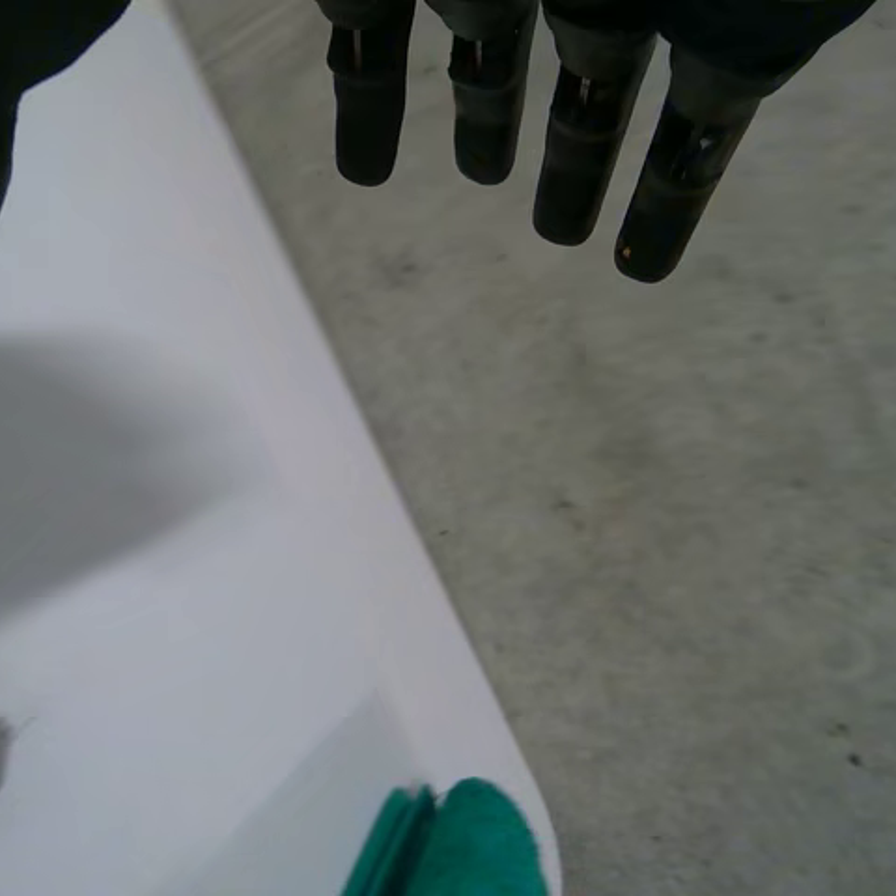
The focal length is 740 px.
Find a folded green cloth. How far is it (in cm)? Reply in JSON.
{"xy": [450, 850], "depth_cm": 27.3}
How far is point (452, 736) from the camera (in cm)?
44.4
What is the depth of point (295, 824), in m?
0.27
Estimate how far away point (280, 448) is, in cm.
39.4
